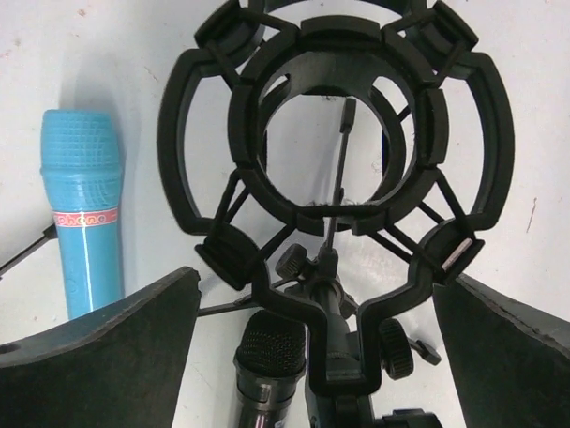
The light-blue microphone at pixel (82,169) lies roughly 6.9 in from the fingertips.
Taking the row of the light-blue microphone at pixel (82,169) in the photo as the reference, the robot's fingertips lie below it.
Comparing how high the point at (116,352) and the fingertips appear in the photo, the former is lower.
